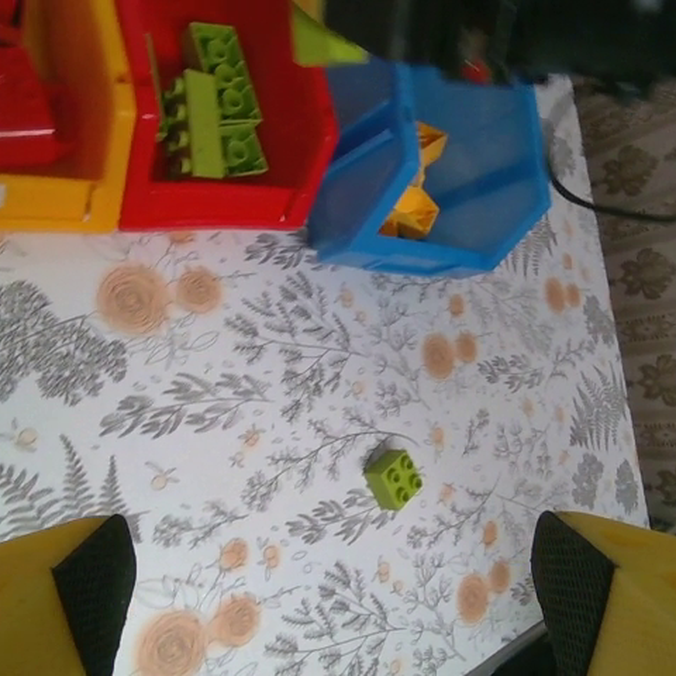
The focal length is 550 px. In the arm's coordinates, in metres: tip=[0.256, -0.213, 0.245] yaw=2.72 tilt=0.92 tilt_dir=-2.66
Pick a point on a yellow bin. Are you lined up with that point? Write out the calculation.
Yellow bin: pixel (73, 41)
Going straight down, the gripper lands at: (37, 489)
Error right in the image: about -0.015 m (as if seen from straight overhead; perspective puts the point's pixel right of the landing spot)
Error up in the image: about 0.212 m
Image right, in the arm's axes = (cos(yaw), sin(yaw)) = (cos(2.72), sin(2.72)) = (-0.912, 0.409)
Image up, in the arm's axes = (-sin(yaw), cos(yaw)) = (-0.409, -0.912)
Move = error right * image right + error up * image up = -0.015 * (-0.912, 0.409) + 0.212 * (-0.409, -0.912) = (-0.073, -0.199) m
Goal = tip + move = (0.256, -0.213) + (-0.073, -0.199) = (0.183, -0.412) m
Distance to move = sqrt((-0.073)^2 + (-0.199)^2) = 0.212 m
Lined up (within 0.02 m)? 0.212 >= 0.02, so no
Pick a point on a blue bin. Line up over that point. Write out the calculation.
Blue bin: pixel (487, 183)
Going straight down, the gripper lands at: (37, 489)
Error right in the image: about 0.286 m
Error up in the image: about 0.224 m
Image right, in the arm's axes = (cos(yaw), sin(yaw)) = (cos(2.72), sin(2.72)) = (-0.912, 0.409)
Image up, in the arm's axes = (-sin(yaw), cos(yaw)) = (-0.409, -0.912)
Move = error right * image right + error up * image up = 0.286 * (-0.912, 0.409) + 0.224 * (-0.409, -0.912) = (-0.352, -0.087) m
Goal = tip + move = (0.256, -0.213) + (-0.352, -0.087) = (-0.096, -0.300) m
Distance to move = sqrt((-0.352)^2 + (-0.087)^2) = 0.363 m
Lined up before moving (within 0.02 m)? 0.363 >= 0.02, so no
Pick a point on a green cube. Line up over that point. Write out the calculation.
Green cube: pixel (393, 479)
Going straight down, the gripper lands at: (37, 489)
Error right in the image: about 0.226 m
Error up in the image: about -0.001 m
Image right, in the arm's axes = (cos(yaw), sin(yaw)) = (cos(2.72), sin(2.72)) = (-0.912, 0.409)
Image up, in the arm's axes = (-sin(yaw), cos(yaw)) = (-0.409, -0.912)
Move = error right * image right + error up * image up = 0.226 * (-0.912, 0.409) + (-0.001) * (-0.409, -0.912) = (-0.206, 0.093) m
Goal = tip + move = (0.256, -0.213) + (-0.206, 0.093) = (0.050, -0.120) m
Distance to move = sqrt((-0.206)^2 + 0.093^2) = 0.226 m
Lined up before moving (within 0.02 m)? 0.226 >= 0.02, so no
